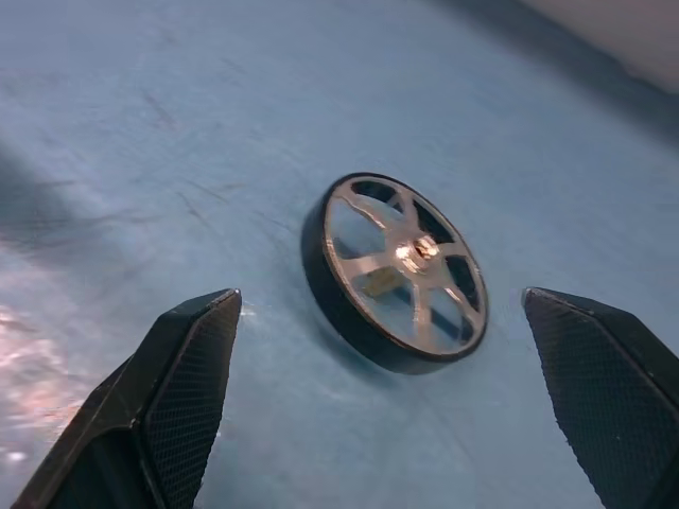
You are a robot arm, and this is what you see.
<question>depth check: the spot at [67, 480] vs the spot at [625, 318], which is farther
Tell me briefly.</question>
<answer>The spot at [625, 318] is more distant.</answer>
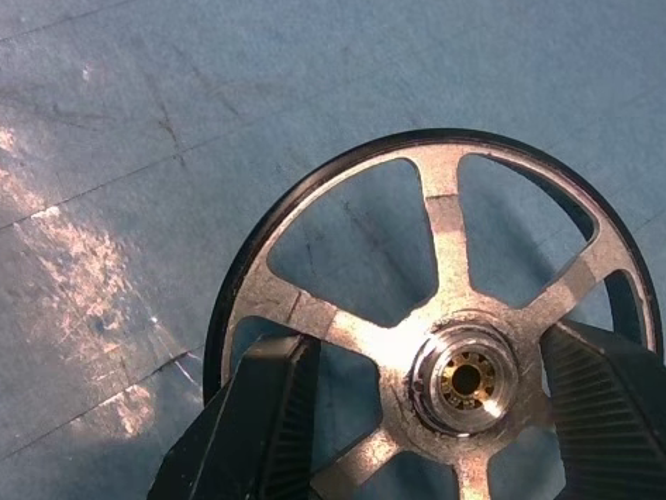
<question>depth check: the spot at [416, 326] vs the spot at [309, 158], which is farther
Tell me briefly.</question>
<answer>The spot at [309, 158] is more distant.</answer>
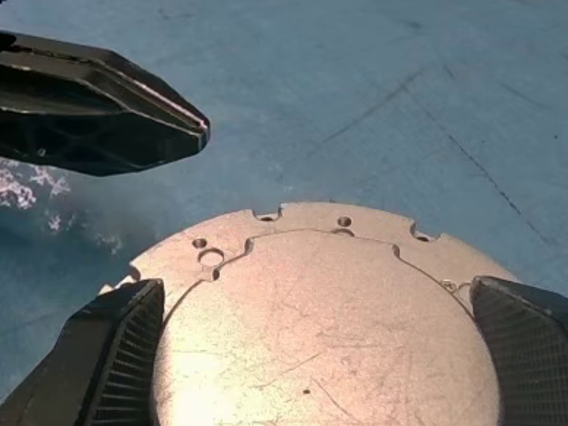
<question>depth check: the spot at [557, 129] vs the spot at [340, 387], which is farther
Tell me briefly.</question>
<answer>The spot at [557, 129] is more distant.</answer>
